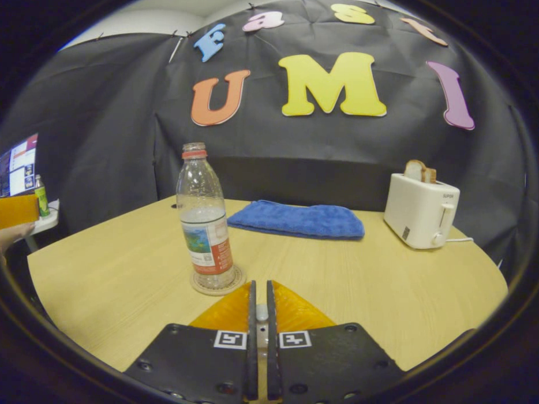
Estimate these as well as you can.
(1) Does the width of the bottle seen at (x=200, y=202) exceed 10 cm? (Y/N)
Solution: N.
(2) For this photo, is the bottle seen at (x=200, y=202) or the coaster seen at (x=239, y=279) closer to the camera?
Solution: The bottle.
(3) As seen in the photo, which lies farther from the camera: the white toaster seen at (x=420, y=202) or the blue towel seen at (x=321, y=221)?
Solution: The blue towel.
